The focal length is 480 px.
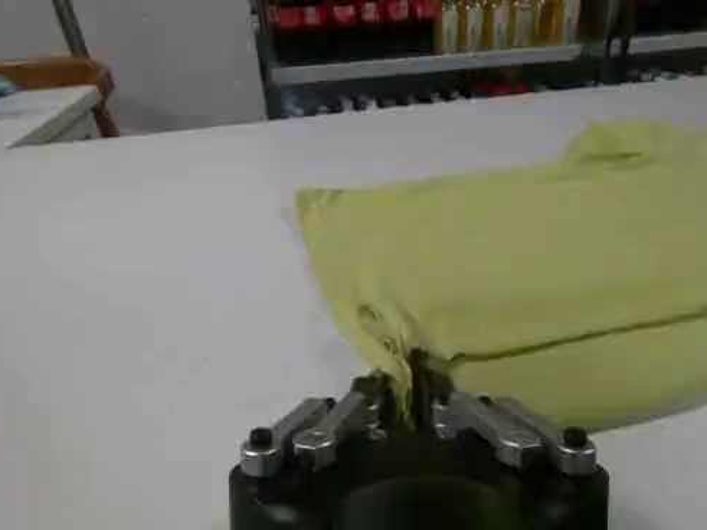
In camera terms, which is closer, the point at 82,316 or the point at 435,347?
the point at 435,347

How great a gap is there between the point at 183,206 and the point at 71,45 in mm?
1618

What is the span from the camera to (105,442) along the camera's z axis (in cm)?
21.8

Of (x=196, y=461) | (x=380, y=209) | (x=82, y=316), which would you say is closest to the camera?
(x=196, y=461)

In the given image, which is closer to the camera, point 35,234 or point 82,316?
point 82,316

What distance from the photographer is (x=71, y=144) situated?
59.7 cm

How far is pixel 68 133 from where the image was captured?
0.815 metres

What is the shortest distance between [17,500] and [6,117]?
2.474 ft

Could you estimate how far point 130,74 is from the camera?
1732mm

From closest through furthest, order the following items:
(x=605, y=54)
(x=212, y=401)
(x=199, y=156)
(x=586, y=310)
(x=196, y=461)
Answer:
(x=196, y=461), (x=212, y=401), (x=586, y=310), (x=199, y=156), (x=605, y=54)

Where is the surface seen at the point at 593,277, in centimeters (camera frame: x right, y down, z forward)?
(14.9, 0.8, 28.8)

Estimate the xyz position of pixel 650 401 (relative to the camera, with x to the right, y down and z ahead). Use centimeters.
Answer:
(13.6, 6.2, 20.9)

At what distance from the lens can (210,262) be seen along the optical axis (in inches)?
13.54

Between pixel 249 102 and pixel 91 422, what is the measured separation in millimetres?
1754

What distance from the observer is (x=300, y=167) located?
488 millimetres

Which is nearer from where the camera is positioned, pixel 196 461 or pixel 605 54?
pixel 196 461

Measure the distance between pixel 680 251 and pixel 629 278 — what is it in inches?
2.24

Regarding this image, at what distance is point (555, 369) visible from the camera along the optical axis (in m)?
0.230

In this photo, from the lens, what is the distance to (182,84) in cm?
176.7

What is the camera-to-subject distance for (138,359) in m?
0.264

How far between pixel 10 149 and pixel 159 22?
4.123 feet

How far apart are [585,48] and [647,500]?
147.4 cm

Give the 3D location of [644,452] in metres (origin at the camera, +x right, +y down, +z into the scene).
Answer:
(0.121, 0.078, 0.191)
